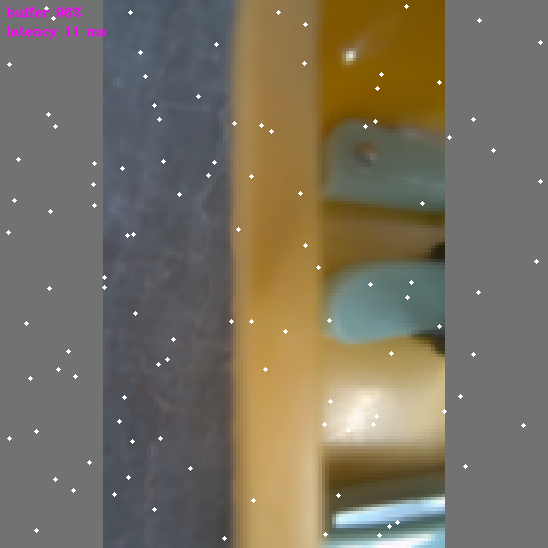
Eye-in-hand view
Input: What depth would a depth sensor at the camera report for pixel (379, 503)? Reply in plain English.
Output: Roughly 7.7 cm.
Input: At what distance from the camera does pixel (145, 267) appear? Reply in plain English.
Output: The depth is 8.2 cm.
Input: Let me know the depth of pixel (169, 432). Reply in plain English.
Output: Maybe 7.9 cm.
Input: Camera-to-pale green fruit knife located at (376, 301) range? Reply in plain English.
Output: The camera is 8.7 cm from the pale green fruit knife located at (376, 301).
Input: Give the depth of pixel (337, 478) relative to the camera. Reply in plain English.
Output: It's roughly 8.6 cm from the lens.
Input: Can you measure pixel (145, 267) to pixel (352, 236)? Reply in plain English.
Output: They're about 5.9 cm apart.
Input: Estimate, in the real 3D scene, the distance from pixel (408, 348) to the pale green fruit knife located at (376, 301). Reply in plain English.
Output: Roughly 2.5 cm in a straight line.
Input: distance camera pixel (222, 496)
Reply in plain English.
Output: It's roughly 8.2 cm from the lens.
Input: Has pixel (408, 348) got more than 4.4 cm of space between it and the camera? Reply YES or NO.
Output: YES
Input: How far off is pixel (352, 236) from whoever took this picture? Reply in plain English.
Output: Estimated at 10.0 cm.
